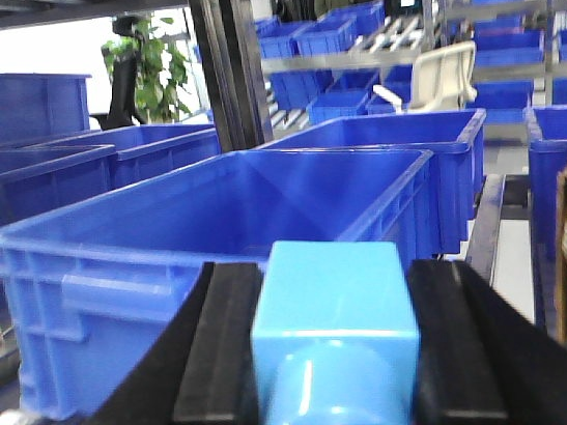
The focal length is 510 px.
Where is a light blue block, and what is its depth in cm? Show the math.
Pixel: (335, 334)
Opposite edges: (252, 333), (418, 333)
Span in the image = 418 - 252 = 166 px
Real span: about 2.9 cm
Depth = focal length * real span / span in the image = 510 * 2.9 / 166 = 8.9 cm
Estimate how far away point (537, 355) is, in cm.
8.1
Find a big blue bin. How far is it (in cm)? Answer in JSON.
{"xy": [100, 270], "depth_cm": 39.4}
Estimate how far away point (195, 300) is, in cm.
10.2
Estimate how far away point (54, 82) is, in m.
1.292
